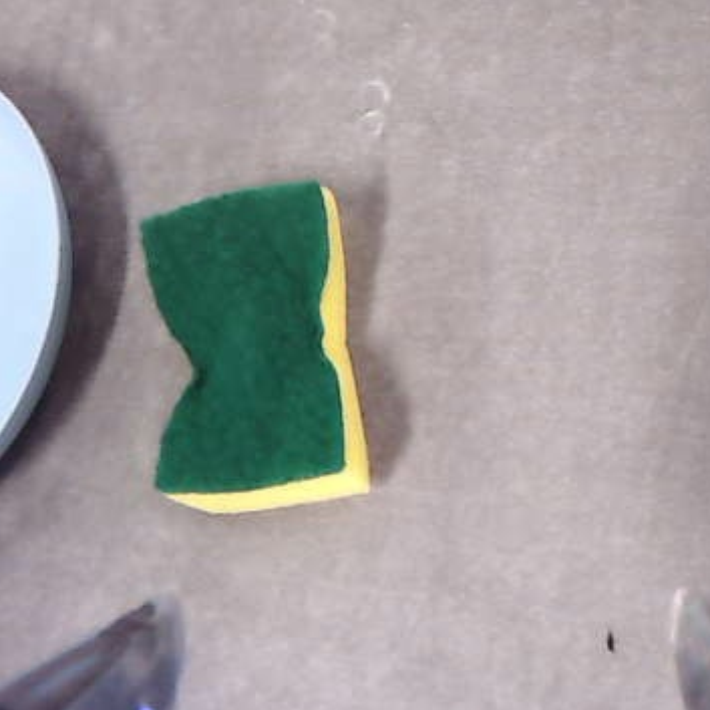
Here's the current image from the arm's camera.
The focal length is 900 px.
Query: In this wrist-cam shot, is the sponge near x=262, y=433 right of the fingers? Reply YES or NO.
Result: NO
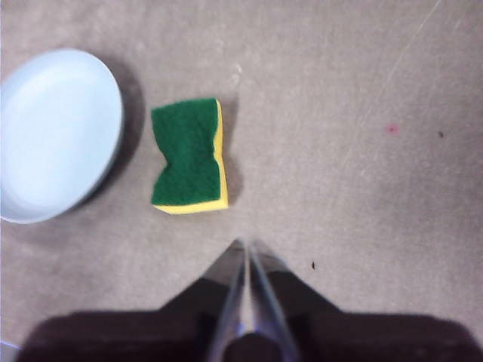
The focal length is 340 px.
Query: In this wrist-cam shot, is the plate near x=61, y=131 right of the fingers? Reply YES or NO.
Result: NO
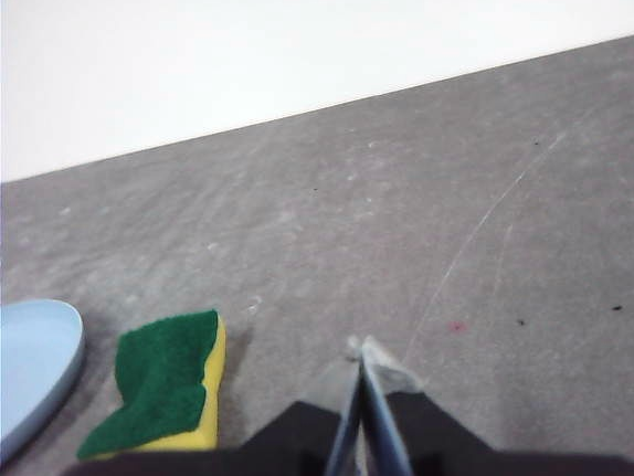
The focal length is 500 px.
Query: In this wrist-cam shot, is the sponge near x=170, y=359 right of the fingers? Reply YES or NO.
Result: NO
